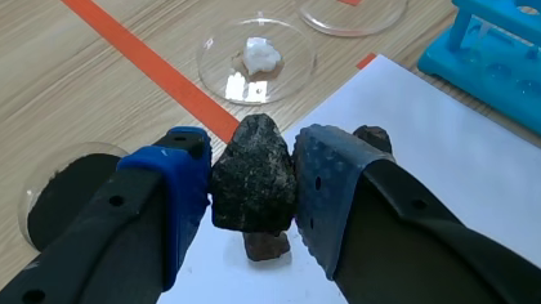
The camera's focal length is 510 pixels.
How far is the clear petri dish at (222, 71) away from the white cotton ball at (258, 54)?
About 3.2 centimeters.

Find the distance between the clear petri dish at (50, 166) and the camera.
About 37.0 centimeters.

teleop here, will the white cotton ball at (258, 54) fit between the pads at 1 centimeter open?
No.

